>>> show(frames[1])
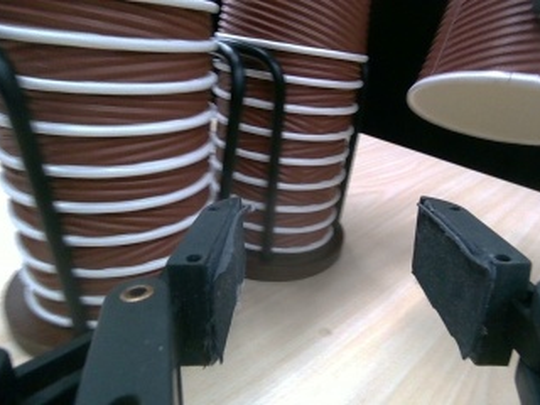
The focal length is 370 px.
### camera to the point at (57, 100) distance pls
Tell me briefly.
The camera is 120 millimetres from the point at (57, 100).

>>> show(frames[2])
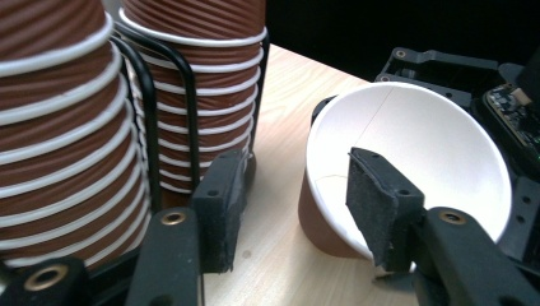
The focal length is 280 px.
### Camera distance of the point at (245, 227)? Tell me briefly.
Depth: 216 millimetres.

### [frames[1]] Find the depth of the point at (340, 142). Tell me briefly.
It's 212 millimetres away.

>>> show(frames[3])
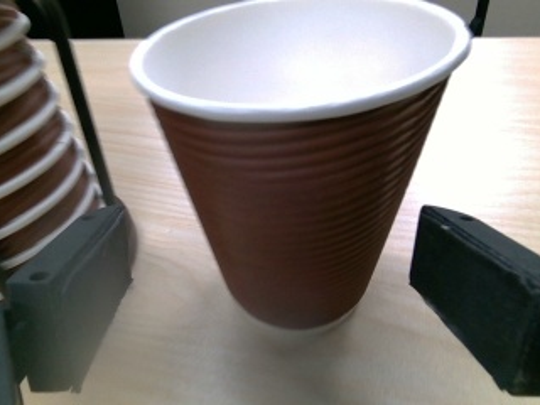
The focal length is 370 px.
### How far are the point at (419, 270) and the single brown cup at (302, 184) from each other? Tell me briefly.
Approximately 41 millimetres.

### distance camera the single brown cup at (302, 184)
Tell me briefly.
Looks like 86 millimetres.

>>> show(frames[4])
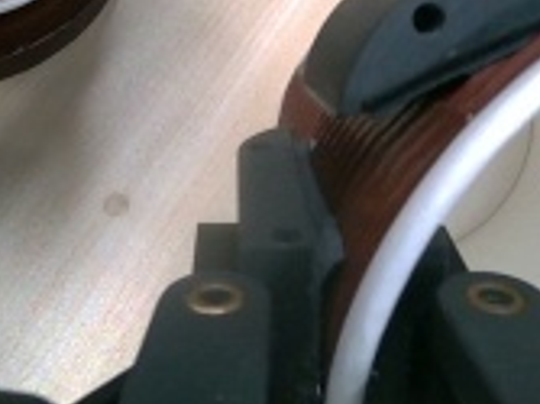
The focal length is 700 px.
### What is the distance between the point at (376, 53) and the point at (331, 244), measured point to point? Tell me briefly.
Roughly 23 millimetres in a straight line.

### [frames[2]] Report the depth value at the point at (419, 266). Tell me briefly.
That's 70 millimetres.

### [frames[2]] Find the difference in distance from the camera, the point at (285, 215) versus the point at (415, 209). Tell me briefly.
The point at (285, 215) is farther by 160 millimetres.

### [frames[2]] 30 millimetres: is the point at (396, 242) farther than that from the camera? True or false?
True

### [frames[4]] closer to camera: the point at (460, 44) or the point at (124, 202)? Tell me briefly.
The point at (460, 44) is closest.

